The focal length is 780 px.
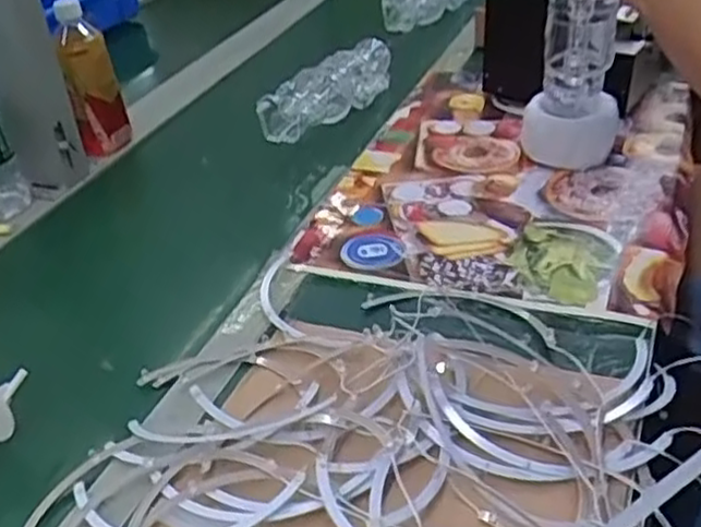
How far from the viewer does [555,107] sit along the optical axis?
2.673 ft

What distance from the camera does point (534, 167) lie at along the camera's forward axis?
0.861 metres

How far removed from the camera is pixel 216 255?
1098mm

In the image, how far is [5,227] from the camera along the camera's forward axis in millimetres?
842

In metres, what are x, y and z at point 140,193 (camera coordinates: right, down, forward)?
(-0.282, -0.094, 1.040)

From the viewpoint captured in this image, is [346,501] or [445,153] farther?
[445,153]

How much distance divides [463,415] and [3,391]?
0.327 meters

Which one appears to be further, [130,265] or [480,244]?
[130,265]

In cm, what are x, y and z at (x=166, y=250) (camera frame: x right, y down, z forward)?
(-25.9, -1.8, 109.0)

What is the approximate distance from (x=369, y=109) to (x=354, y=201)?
25.4 cm

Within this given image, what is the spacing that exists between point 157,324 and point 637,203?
2.242 ft

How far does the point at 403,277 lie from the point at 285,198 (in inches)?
13.78

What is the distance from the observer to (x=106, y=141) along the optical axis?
99.4 centimetres

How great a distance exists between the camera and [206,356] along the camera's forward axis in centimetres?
63.6

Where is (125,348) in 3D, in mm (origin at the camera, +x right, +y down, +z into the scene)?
(-330, 125, 1135)

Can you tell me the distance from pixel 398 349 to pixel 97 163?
59.4 cm

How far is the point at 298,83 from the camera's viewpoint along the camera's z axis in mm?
1060

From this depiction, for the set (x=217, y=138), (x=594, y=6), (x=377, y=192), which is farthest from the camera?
(x=217, y=138)

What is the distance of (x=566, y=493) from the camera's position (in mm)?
489

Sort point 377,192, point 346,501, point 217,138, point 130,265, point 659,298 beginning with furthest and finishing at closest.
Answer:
point 130,265 > point 217,138 > point 377,192 > point 659,298 > point 346,501

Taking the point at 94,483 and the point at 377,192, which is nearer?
the point at 94,483

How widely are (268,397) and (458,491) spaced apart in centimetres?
16.3

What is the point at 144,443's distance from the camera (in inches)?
21.54
